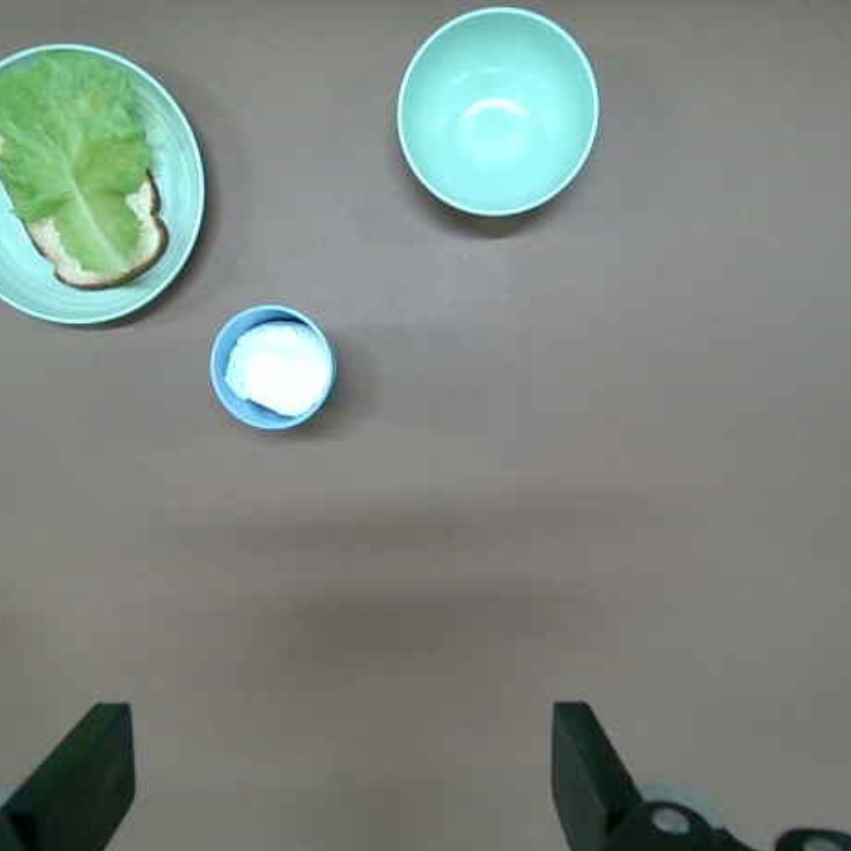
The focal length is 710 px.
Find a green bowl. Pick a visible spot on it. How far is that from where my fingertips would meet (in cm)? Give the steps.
Where the fingertips would meet: at (345, 718), depth ~ 16.4 cm
Green bowl: at (497, 105), depth ~ 51.8 cm
Forward = object depth - fingertip depth = 51.8 - 16.4 = 35.4 cm
Right of the fingertips ~ 8.9 cm
Down from the fingertips ~ -31.3 cm
Straight-line distance = sqrt(forward**2 + right**2 + down**2) = sqrt(35.4**2 + 8.9**2 + (-31.3)**2) = 48.1 cm
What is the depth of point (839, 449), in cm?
54.9
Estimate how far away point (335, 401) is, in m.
0.56
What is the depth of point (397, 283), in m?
0.55
